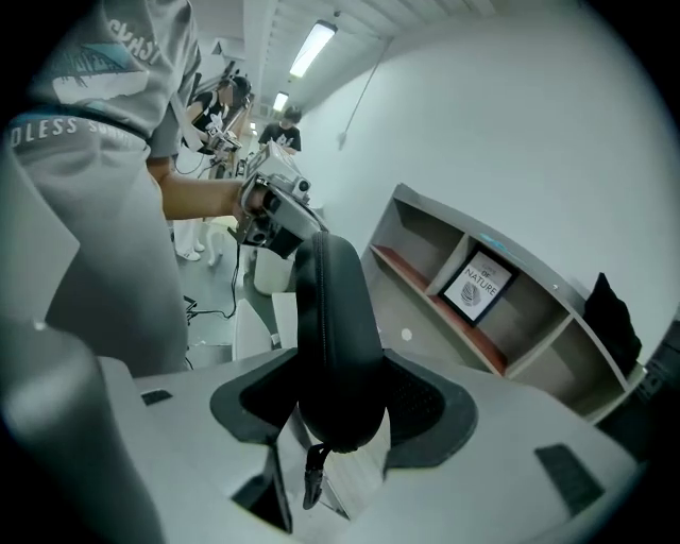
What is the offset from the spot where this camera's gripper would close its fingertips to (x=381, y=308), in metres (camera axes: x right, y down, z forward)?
(0.201, 0.122, 0.631)

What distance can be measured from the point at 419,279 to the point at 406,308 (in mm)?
163

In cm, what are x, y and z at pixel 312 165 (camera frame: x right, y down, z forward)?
(-32.7, -124.0, 165.5)

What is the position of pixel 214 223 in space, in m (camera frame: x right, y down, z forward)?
(-0.987, -0.375, 1.033)

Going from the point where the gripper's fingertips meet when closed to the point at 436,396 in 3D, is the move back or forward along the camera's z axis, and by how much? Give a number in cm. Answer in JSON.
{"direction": "back", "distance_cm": 5.4}

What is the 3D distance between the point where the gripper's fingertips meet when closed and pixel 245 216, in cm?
21.9

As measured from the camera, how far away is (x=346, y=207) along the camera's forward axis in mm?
1040

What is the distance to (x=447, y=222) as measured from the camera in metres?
0.386

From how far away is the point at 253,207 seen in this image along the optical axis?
0.208m

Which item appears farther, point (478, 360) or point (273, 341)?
point (273, 341)

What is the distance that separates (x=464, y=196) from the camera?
0.439m

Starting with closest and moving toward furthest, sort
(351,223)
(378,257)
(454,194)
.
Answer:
(454,194), (378,257), (351,223)

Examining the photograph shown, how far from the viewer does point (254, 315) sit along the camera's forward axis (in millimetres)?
418

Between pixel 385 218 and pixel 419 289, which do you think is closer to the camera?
pixel 419 289

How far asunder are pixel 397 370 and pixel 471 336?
1.356 feet

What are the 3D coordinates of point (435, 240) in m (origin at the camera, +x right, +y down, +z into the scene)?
(0.346, -0.115, 0.537)

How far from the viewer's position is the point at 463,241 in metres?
0.351

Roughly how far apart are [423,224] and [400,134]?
21.65 inches

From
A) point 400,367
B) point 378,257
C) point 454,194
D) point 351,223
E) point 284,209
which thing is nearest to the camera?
point 400,367

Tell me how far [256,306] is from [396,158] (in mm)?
1305

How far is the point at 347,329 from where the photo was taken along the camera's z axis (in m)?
0.098

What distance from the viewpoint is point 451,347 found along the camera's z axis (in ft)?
1.491

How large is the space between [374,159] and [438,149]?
1.351ft

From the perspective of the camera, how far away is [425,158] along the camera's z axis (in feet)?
1.834

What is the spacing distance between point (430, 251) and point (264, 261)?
1.032 metres

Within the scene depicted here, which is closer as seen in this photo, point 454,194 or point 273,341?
point 454,194

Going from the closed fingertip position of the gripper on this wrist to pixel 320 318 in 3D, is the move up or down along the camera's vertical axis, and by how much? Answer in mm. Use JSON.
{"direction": "up", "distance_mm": 23}
